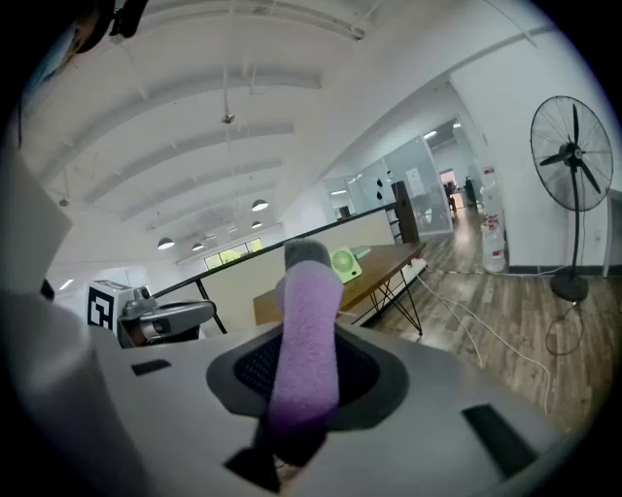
Seen from the camera, the folded purple cloth located at (x=305, y=334) lies at a depth of 0.07 metres.
In this photo, of the spot at pixel (x=273, y=174) and the spot at pixel (x=347, y=124), the more distant one is the spot at pixel (x=273, y=174).
Measured from the camera, the farther of the spot at pixel (x=252, y=159) and the spot at pixel (x=202, y=226) is the spot at pixel (x=202, y=226).
The camera depth at the spot at pixel (x=375, y=189) is 4.05 metres.
The segment joining the folded purple cloth located at (x=305, y=334) and the spot at pixel (x=252, y=159) has a length of 4.66 metres.
